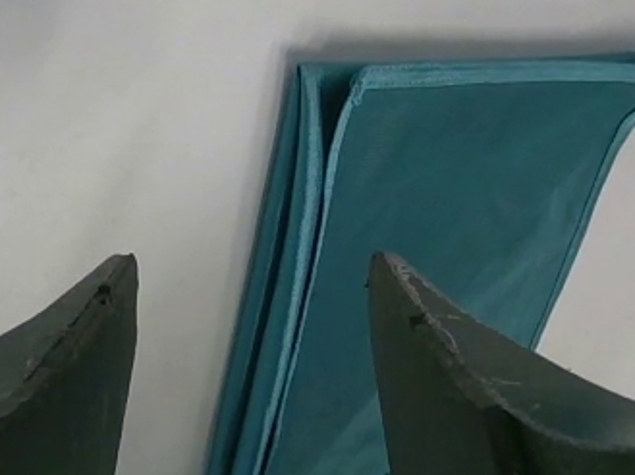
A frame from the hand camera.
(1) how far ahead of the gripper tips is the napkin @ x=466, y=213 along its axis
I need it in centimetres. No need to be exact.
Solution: 12 centimetres
